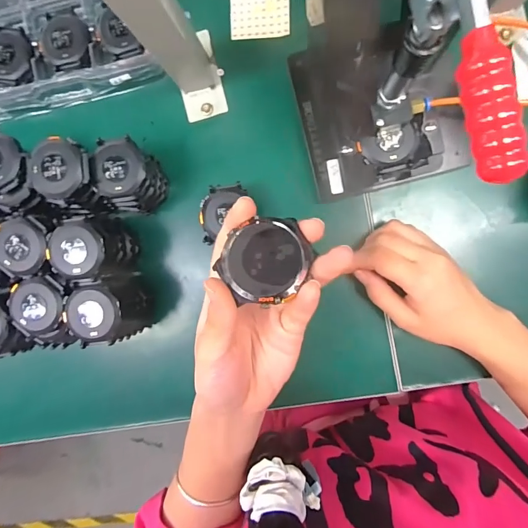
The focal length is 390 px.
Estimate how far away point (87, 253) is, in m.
0.323
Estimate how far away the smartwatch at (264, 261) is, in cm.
21.2
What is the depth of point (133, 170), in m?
0.331
